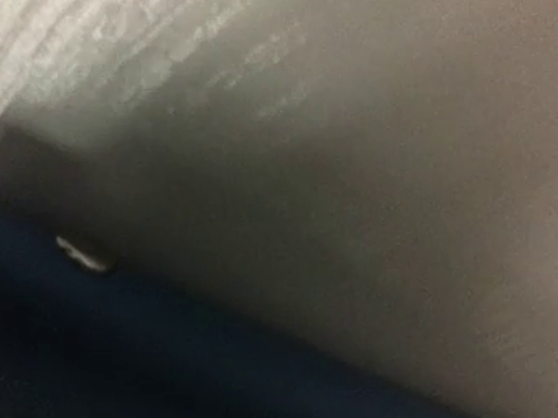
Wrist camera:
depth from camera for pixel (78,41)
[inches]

About 1.8in from the camera.

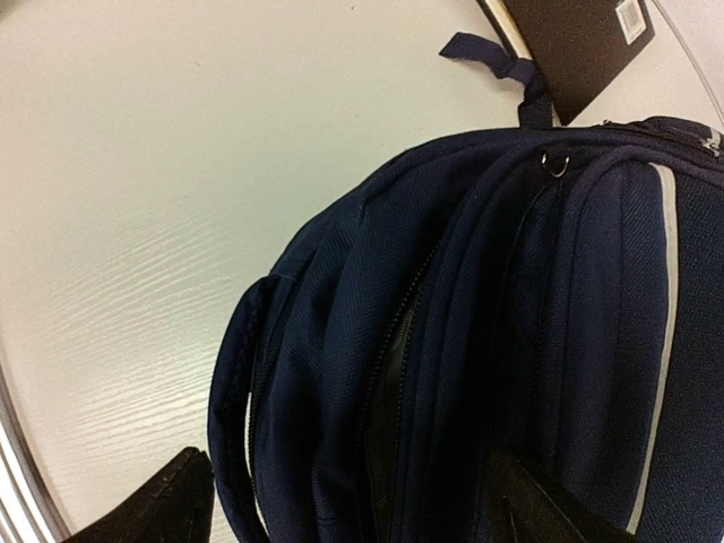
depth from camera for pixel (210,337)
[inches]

About 8.3in from the camera.

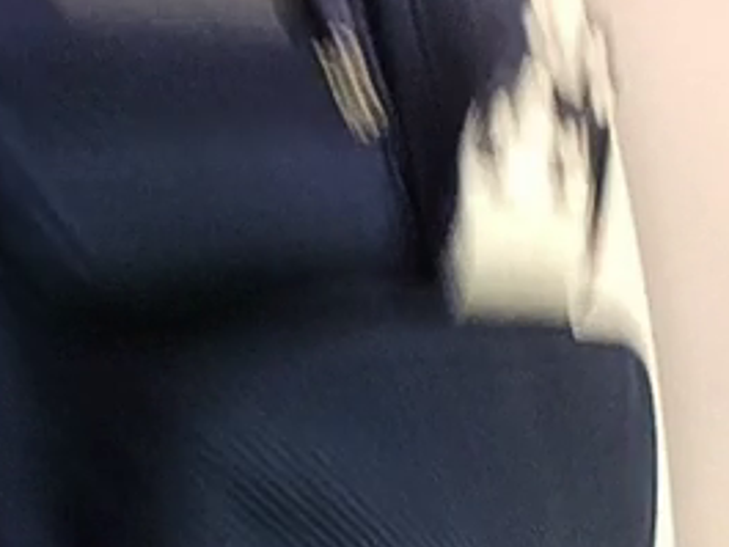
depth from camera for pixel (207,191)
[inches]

About 6.8in from the camera.

